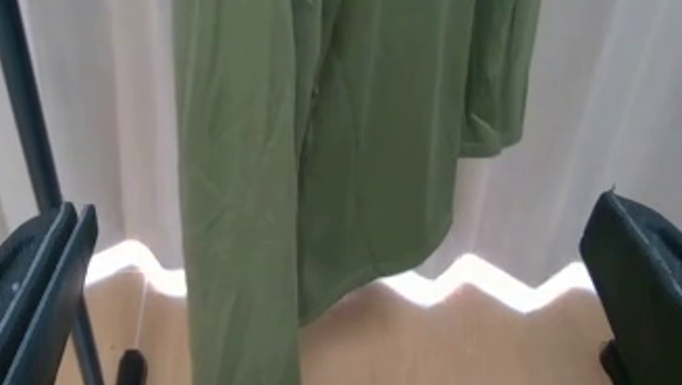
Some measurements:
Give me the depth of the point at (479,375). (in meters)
Around 0.954 meters.
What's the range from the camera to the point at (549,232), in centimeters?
108.5 centimeters, roughly.
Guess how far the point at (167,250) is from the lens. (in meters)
Somewhere near 1.037 meters.
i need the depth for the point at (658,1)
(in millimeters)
878 millimeters.
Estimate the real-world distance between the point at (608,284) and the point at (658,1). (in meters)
Estimated: 0.793 meters.
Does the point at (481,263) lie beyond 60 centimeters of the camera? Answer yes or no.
Yes.
